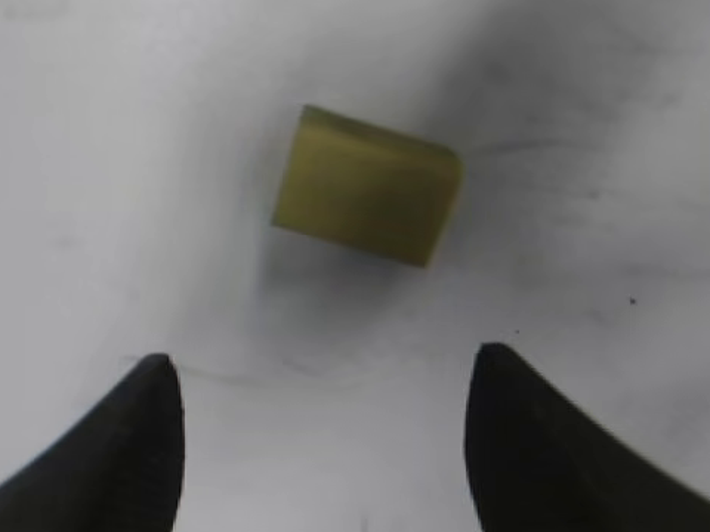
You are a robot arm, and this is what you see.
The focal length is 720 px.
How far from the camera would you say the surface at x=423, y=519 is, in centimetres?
18.8 cm

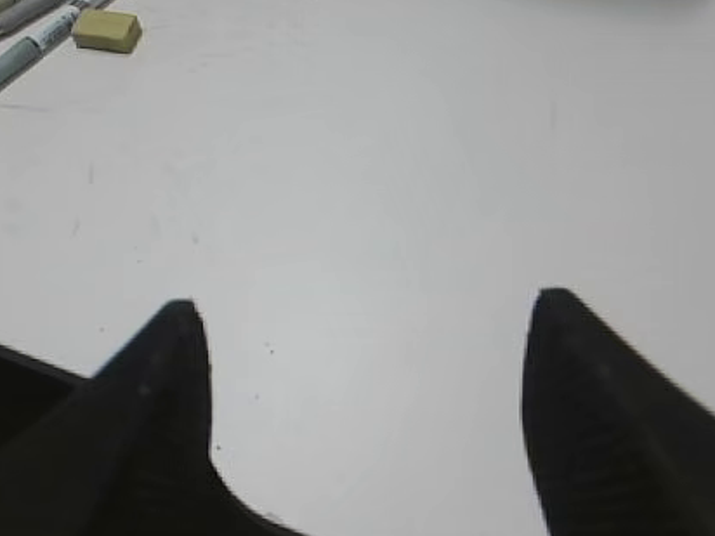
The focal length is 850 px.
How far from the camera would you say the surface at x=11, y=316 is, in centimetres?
39.7 cm

